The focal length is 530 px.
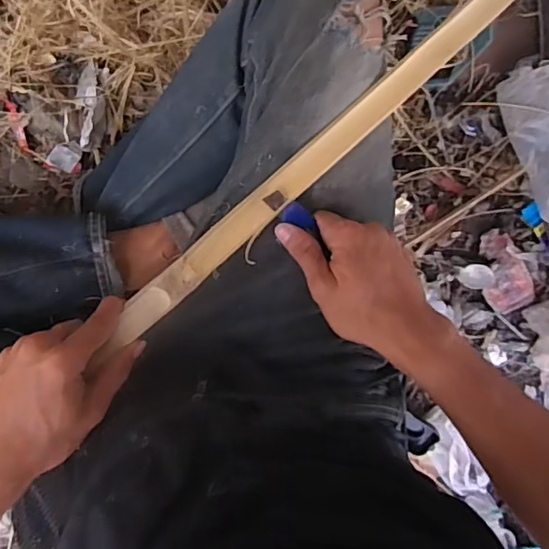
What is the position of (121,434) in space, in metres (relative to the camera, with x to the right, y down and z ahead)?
(-0.121, 0.120, 0.415)

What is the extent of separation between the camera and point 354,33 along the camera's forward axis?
436 mm

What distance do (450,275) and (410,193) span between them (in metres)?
0.13

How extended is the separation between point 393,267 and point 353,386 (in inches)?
4.81

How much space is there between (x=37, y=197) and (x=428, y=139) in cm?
53.0

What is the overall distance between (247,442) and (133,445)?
0.299 feet

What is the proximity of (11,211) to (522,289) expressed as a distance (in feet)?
2.31

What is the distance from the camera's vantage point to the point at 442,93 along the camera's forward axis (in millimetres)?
735

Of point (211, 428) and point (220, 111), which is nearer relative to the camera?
point (211, 428)

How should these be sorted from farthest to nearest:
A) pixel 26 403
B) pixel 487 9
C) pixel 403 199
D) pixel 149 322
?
pixel 403 199 → pixel 487 9 → pixel 149 322 → pixel 26 403

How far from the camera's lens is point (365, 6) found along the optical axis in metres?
0.45

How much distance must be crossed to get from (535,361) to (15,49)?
79.9cm

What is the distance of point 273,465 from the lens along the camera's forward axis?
445mm

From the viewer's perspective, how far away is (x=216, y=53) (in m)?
0.50

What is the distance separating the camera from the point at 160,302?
1.393 feet

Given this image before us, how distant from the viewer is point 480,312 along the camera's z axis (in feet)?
2.66

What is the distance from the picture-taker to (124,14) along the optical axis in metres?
0.59

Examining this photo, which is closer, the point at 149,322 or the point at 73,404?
the point at 73,404

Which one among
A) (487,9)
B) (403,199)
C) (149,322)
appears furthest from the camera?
(403,199)

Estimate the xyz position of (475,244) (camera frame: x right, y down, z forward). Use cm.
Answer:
(26.1, -4.9, 77.8)

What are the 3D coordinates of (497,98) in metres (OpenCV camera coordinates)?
(0.286, -0.239, 0.740)

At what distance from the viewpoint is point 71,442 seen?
38.0 cm

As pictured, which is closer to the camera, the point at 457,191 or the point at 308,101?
the point at 308,101
